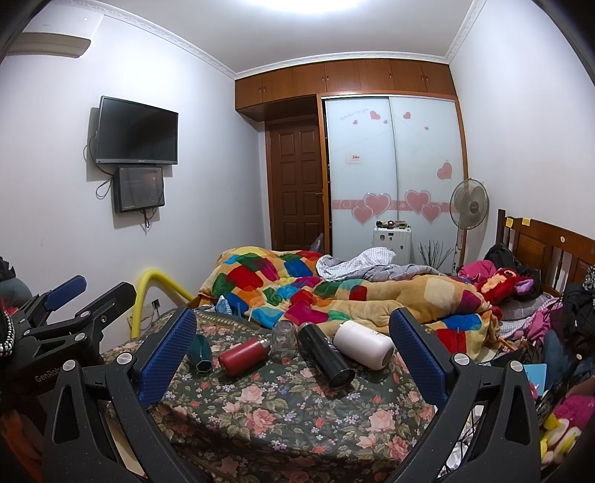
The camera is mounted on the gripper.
In this image, the depth of the point at <177, 362> is roughly 9 centimeters.
Weighing the point at <196, 196> against the cup at <285, 336> for camera distance, the nearer is the cup at <285, 336>.
Looking through the camera, the point at <316, 401> is about 39 centimeters away.
